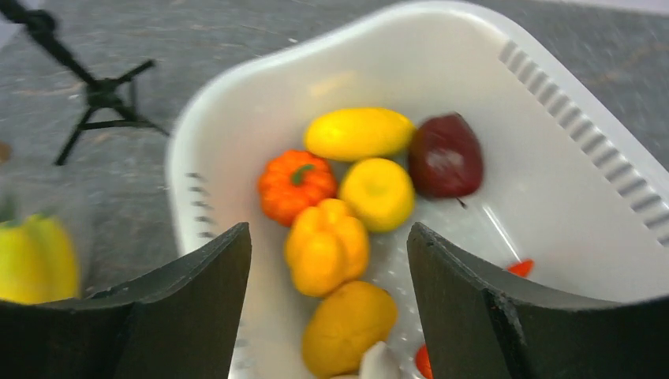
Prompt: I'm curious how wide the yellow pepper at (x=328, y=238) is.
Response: Looks like 7.0 cm.

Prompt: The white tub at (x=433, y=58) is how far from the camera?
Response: It's about 31.1 cm away.

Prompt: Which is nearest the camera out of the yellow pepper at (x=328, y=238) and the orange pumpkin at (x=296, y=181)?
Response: That's the yellow pepper.

